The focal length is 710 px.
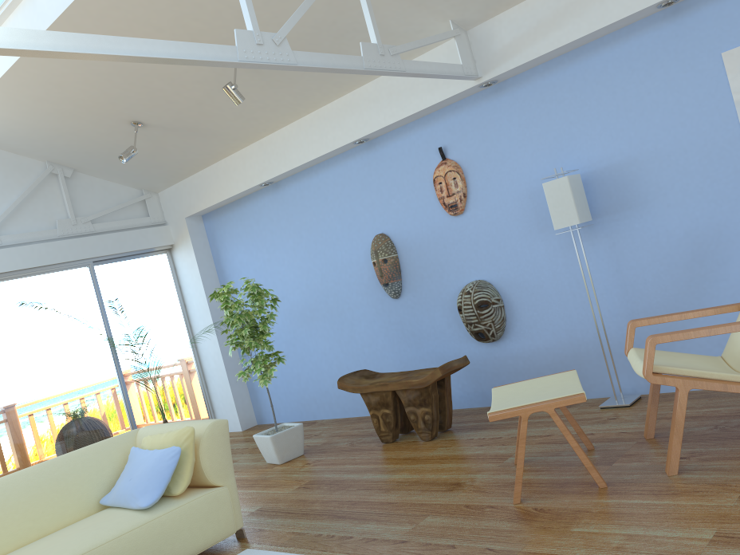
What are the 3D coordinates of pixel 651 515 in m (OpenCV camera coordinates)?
(1.09, 0.92, 2.73)

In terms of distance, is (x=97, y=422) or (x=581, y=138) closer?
(x=581, y=138)

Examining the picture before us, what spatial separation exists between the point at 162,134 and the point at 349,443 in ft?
9.92

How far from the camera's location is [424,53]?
484cm

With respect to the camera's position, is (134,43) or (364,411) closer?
(134,43)

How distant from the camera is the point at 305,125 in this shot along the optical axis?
5.72m

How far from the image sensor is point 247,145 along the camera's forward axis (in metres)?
6.22

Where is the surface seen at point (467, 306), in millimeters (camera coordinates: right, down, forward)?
(693, 206, 5014)

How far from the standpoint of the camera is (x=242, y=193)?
255 inches

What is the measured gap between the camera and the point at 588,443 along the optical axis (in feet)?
12.1

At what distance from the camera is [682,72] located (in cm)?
398

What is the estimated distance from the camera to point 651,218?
4.24 meters

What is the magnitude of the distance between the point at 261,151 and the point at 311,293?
1309mm

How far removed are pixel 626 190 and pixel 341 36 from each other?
2.08m

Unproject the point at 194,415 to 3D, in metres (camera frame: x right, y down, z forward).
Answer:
(-1.77, 1.40, 7.19)

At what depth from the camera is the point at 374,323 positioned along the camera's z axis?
5.88 meters

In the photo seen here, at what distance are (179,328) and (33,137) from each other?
7.52ft

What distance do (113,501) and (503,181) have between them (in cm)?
312

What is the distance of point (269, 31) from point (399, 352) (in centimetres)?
265

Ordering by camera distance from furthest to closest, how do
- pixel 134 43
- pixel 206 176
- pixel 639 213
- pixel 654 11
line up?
pixel 206 176 → pixel 639 213 → pixel 654 11 → pixel 134 43

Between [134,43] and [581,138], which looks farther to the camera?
[581,138]

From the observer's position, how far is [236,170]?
6389mm

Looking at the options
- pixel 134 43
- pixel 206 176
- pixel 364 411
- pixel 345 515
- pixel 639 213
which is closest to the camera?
pixel 134 43
